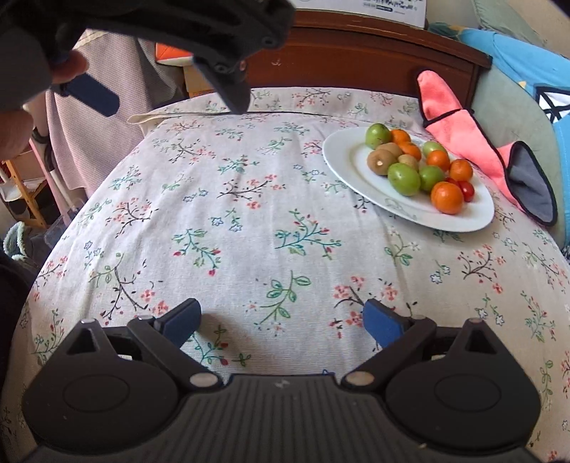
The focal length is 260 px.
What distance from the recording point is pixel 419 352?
0.069m

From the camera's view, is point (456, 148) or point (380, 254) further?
point (456, 148)

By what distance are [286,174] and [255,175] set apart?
0.105 feet

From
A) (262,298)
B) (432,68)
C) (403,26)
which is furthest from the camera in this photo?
(432,68)

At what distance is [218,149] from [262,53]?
21.5 cm

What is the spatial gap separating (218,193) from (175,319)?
15.6 cm

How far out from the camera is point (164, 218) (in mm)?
217

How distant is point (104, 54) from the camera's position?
361mm

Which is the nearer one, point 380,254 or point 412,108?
point 380,254

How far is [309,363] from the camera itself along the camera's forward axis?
0.134 metres

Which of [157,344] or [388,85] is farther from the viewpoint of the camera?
[388,85]

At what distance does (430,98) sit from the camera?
356 mm

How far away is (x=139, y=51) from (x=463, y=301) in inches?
26.11

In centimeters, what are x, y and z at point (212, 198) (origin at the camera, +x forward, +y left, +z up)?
(23.6, 6.3, 3.8)

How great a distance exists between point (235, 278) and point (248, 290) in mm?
13

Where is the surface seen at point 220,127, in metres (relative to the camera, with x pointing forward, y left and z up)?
(0.353, 0.088, 0.161)

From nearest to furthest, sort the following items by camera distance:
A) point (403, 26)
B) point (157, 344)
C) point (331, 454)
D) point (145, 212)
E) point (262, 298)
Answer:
point (331, 454), point (157, 344), point (262, 298), point (145, 212), point (403, 26)

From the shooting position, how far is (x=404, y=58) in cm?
33.9

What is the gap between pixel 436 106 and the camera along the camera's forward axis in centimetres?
35.3

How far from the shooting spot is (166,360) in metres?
0.062

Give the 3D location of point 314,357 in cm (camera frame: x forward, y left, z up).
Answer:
(13.7, -1.9, -6.6)

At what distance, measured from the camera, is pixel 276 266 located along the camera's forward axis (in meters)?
0.180

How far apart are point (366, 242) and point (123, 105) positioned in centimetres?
57.2
